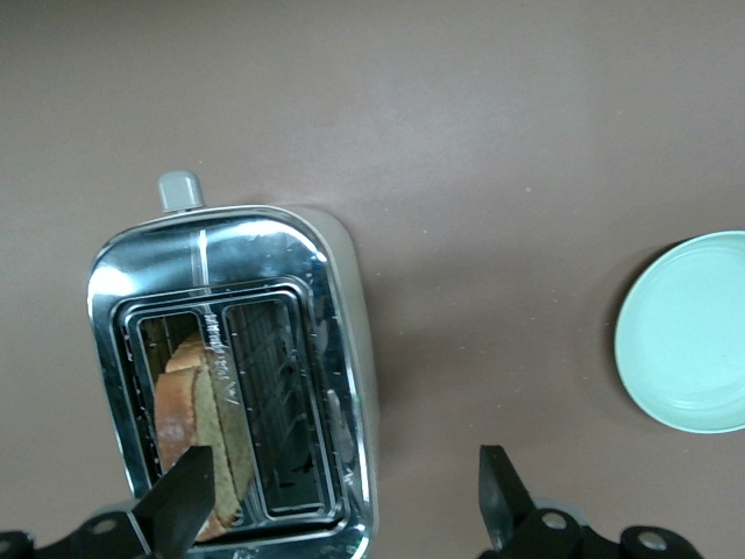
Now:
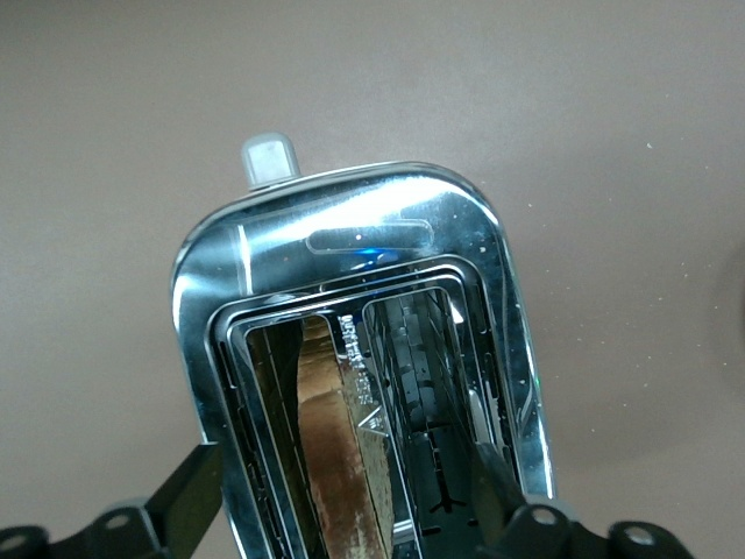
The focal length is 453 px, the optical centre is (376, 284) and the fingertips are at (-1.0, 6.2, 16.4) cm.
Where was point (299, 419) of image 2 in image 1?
[157, 384]
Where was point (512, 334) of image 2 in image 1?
[331, 338]
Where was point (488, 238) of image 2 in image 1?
[313, 267]
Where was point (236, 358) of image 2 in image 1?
[132, 338]
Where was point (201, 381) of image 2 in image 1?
[105, 354]
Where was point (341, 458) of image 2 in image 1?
[178, 412]
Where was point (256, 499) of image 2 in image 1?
[142, 443]
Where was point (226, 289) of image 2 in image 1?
[125, 289]
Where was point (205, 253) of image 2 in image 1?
[112, 262]
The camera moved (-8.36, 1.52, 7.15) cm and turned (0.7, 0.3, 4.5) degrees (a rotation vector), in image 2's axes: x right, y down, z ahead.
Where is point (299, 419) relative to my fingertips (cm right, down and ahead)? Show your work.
In image 1: (157, 384)
Lens distortion: small
Without the rotation = (157, 384) rotated by (-0.7, -0.3, -4.5) degrees = (162, 407)
Disparity in x = 162 − 299 = -137 px
Pixels from centre = 162 − 376 = -214 px
Depth = (focal length × move right − pixels from centre × move ahead) / disparity = (453 × (-8.36) − (-214) × 7.15) / (-137) = (-3787.08 − (-1530.1)) / (-137) = -2256.98 / (-137) = 16.5 cm
Right of the camera = (x − centre x) × depth / focal length = (299 − 376) × 16.5 / 453 = -2.8 cm
Down from the camera = (y − centre y) × depth / focal length = (419 − 284) × 16.5 / 453 = 4.9 cm
From the fingertips = (right, down, depth) − fingertips = (-2.8, 4.9, 16.5) − (-1.0, 6.2, 16.4) = (-1.8, -1.3, 0.1) cm
If I closed now, would that point be between the fingertips? maybe
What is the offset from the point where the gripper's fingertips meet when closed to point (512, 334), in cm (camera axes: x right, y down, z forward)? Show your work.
In image 1: (331, 338)
Lens distortion: small
Without the rotation = (331, 338) rotated by (-0.7, -0.3, -4.5) degrees = (333, 347)
Disparity in x = 333 − 512 = -179 px
Pixels from centre = 333 − 376 = -43 px
Depth = (focal length × move right − pixels from centre × move ahead) / disparity = (453 × (-8.36) − (-43) × 7.15) / (-179) = (-3787.08 − (-307.45)) / (-179) = -3479.63 / (-179) = 19.4 cm
Right of the camera = (x − centre x) × depth / focal length = (512 − 376) × 19.4 / 453 = 5.8 cm
Down from the camera = (y − centre y) × depth / focal length = (334 − 284) × 19.4 / 453 = 2.1 cm
From the fingertips = (right, down, depth) − fingertips = (5.8, 2.1, 19.4) − (-1.0, 6.2, 16.4) = (6.8, -4.1, 3.0) cm
If I closed now, would that point be between the fingertips? no
